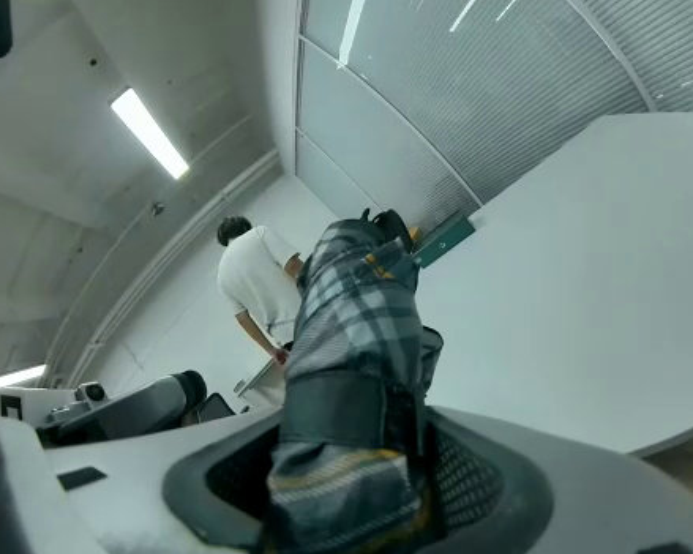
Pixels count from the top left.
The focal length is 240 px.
i need the depth for point column 169, row 229
Give it in centimetres. Tell me briefly.
Around 291.6 cm.
Distance of point column 185, row 324 relative to point column 169, row 229 in centimetres? Tell me briefly.
Looks like 133.9 cm.
How do point column 381, row 68 and point column 464, row 362 compare, which is closer to the camera? Answer in a sentence.
I'd say point column 464, row 362.
What's the depth of point column 185, row 324 in this frame in centimetres? Answer in a sentence.
I'd estimate 290.7 cm.
Range to point column 565, row 259 in centimetres? Tell me briefly.
Depth: 30.5 cm.
